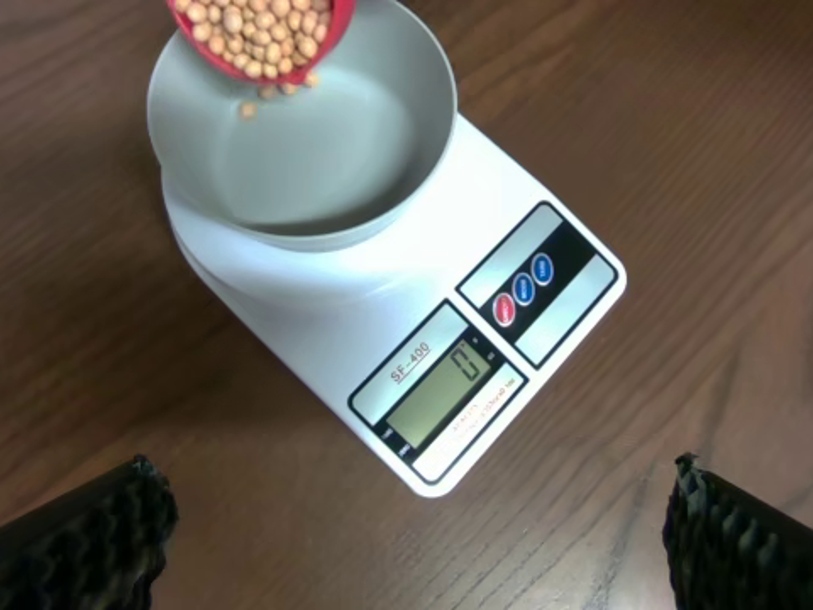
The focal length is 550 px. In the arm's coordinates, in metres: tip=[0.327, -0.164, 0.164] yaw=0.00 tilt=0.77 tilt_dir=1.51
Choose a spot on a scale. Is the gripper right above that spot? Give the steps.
Scale: at (425, 322)
Spot straight below the gripper: (400, 487)
Gap right in the image ≈ 0.010 m
Gap up in the image ≈ 0.074 m
Image right, in the arm's axes = (cos(yaw), sin(yaw)) = (cos(0.00), sin(0.00)) = (1.000, 0.000)
Image up, in the arm's axes = (-sin(yaw), cos(yaw)) = (0.000, 1.000)
Move = gap right × image right + gap up × image up = 0.010 × (1.000, 0.000) + 0.074 × (0.000, 1.000) = (0.010, 0.074) m
Target = tip + move = (0.327, -0.164) + (0.010, 0.074) = (0.337, -0.090) m
Length of the move = √(0.010² + 0.074²) = 0.075 m
Lined up (within 0.02 m)? 0.075 ≥ 0.02, so no
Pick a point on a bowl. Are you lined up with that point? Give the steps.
Bowl: at (309, 171)
Spot straight below the gripper: (400, 487)
Gap right in the image ≈ -0.046 m
Gap up in the image ≈ 0.137 m
Image right, in the arm's axes = (cos(yaw), sin(yaw)) = (cos(0.00), sin(0.00)) = (1.000, 0.000)
Image up, in the arm's axes = (-sin(yaw), cos(yaw)) = (0.000, 1.000)
Move = gap right × image right + gap up × image up = -0.046 × (1.000, 0.000) + 0.137 × (0.000, 1.000) = (-0.046, 0.137) m
Target = tip + move = (0.327, -0.164) + (-0.046, 0.137) = (0.281, -0.027) m
Length of the move = √((-0.046)² + 0.137²) = 0.145 m
Lined up (within 0.02 m)? 0.145 ≥ 0.02, so no
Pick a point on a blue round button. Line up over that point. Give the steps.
Blue round button: at (542, 270)
Spot straight below the gripper: (400, 487)
Gap right in the image ≈ 0.068 m
Gap up in the image ≈ 0.103 m
Image right, in the arm's axes = (cos(yaw), sin(yaw)) = (cos(0.00), sin(0.00)) = (1.000, 0.000)
Image up, in the arm's axes = (-sin(yaw), cos(yaw)) = (0.000, 1.000)
Move = gap right × image right + gap up × image up = 0.068 × (1.000, 0.000) + 0.103 × (0.000, 1.000) = (0.068, 0.103) m
Target = tip + move = (0.327, -0.164) + (0.068, 0.103) = (0.395, -0.061) m
Length of the move = √(0.068² + 0.103²) = 0.123 m
Lined up before moving (within 0.02 m)? 0.123 ≥ 0.02, so no
